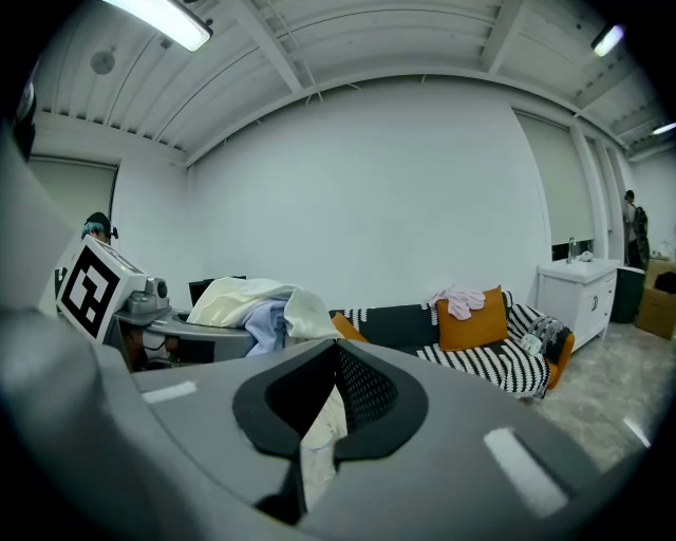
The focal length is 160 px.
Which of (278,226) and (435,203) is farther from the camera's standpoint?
(278,226)

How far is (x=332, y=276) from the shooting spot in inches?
49.68

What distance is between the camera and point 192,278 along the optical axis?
1.79 metres

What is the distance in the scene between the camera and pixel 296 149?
1.27 m

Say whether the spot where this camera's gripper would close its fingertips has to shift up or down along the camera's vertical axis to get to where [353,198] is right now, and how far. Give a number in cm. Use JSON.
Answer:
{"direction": "up", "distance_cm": 59.3}

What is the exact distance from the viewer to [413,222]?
3.541ft

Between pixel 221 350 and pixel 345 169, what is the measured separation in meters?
1.38

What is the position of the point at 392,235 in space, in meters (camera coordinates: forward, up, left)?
(1.126, 0.239, -0.392)

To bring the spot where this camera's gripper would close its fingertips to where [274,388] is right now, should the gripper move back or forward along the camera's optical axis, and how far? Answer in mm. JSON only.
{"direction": "back", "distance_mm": 47}

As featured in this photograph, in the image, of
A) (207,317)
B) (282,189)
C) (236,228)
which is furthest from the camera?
(236,228)

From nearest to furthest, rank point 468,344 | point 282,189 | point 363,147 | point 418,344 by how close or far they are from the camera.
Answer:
point 468,344 < point 418,344 < point 363,147 < point 282,189

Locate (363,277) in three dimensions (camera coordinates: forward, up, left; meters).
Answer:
(1.198, -0.073, -0.190)

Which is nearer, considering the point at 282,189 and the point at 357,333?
the point at 357,333

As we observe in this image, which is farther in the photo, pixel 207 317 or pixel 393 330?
pixel 393 330

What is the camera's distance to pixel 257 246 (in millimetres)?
1436

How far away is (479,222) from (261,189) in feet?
6.26

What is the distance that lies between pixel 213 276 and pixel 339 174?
5.895ft

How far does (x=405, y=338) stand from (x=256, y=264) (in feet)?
4.74

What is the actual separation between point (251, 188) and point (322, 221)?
891 mm

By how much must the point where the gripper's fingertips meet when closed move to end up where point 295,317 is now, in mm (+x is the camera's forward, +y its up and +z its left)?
(29, 9, 31)

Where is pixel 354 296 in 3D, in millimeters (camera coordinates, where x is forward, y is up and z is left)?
(1226, -223, -121)

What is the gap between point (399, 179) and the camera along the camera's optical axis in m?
1.08

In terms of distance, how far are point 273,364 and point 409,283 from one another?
117.8 cm

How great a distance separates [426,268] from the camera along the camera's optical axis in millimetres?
1076

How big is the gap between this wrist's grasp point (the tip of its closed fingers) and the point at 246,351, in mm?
84

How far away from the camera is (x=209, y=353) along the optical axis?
0.359 feet

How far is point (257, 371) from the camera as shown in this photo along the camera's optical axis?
0.07 metres
